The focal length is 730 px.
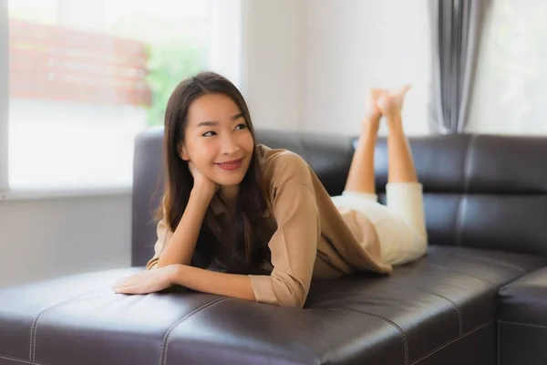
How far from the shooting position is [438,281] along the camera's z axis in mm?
2207

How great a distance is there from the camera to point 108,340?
1.58 meters

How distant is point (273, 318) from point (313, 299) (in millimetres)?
372

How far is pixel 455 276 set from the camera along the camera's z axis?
7.55ft

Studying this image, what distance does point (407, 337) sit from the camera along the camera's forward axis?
1.69 meters

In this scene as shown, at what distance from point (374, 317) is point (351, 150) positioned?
67.9 inches

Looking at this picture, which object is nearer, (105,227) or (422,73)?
(105,227)

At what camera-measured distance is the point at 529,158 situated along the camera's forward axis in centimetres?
299

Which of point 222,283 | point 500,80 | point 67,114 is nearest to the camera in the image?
point 222,283

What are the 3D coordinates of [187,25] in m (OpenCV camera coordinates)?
(-0.43, -0.79, 3.65)

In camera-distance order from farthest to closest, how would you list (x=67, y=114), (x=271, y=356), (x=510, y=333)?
(x=67, y=114)
(x=510, y=333)
(x=271, y=356)

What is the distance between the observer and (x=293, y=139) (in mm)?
2994

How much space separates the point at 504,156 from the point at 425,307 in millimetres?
1347

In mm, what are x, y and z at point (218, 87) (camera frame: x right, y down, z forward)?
(-143, -247, 1882)

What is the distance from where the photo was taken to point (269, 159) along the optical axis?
1.98 metres

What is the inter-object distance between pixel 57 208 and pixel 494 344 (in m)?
1.69

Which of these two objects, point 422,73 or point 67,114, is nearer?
point 67,114

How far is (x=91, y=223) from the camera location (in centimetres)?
300

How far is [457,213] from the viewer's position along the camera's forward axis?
121 inches

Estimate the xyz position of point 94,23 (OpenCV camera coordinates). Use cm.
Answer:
(-76, -68, 309)

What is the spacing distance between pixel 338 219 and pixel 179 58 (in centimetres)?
177

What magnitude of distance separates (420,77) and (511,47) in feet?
1.65
